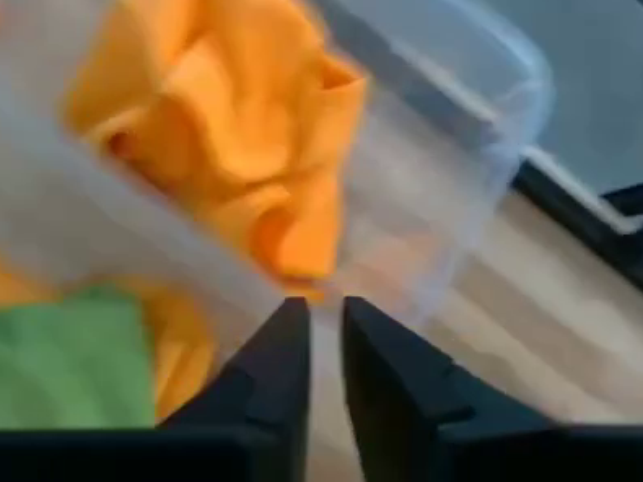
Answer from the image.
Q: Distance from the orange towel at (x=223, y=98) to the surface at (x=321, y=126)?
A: 6.1 centimeters
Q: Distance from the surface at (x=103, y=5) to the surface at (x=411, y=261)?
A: 29.8 centimeters
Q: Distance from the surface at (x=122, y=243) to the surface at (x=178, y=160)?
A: 10.2 centimeters
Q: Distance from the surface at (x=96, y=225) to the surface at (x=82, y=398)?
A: 11.6 centimeters
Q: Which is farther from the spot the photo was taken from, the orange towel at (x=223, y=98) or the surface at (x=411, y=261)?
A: the surface at (x=411, y=261)
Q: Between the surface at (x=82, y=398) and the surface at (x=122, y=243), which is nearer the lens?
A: the surface at (x=82, y=398)
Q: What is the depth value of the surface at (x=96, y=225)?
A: 35.1 centimeters
